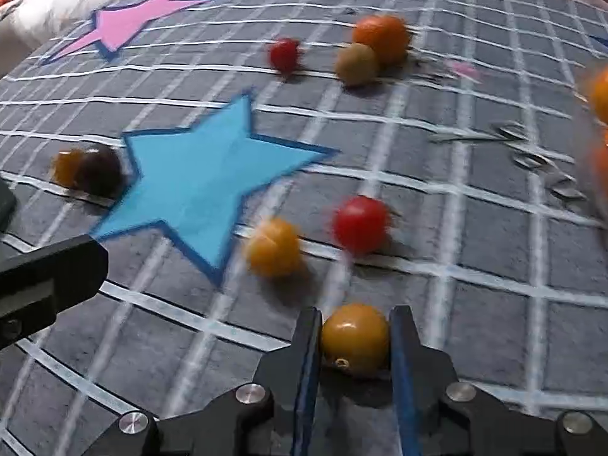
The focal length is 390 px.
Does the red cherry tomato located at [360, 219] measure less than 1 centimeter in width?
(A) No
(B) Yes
(A) No
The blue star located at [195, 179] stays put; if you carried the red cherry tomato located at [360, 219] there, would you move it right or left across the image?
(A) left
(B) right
(A) left
